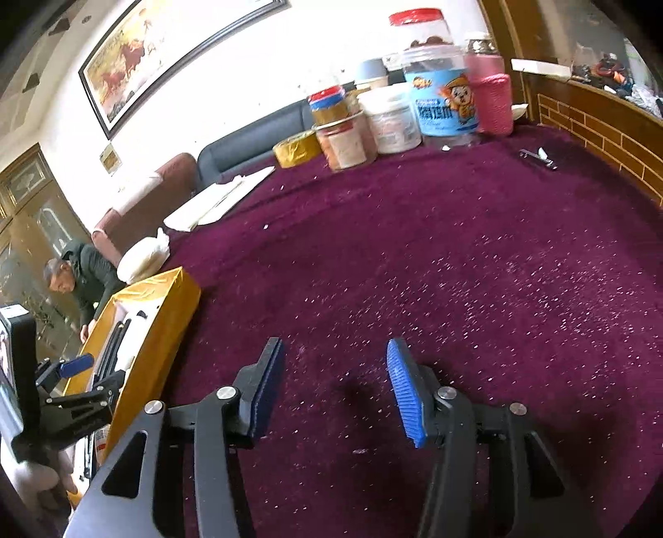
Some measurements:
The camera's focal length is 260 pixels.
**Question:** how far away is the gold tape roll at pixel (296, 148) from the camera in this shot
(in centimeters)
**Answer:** 47.5cm

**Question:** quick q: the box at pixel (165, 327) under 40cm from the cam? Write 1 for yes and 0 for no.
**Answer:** 1

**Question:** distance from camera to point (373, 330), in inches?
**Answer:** 6.6in

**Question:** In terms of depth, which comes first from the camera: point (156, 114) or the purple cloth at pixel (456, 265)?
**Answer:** the purple cloth at pixel (456, 265)

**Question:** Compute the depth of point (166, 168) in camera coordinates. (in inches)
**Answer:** 52.6in

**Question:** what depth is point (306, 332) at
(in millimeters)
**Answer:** 186mm

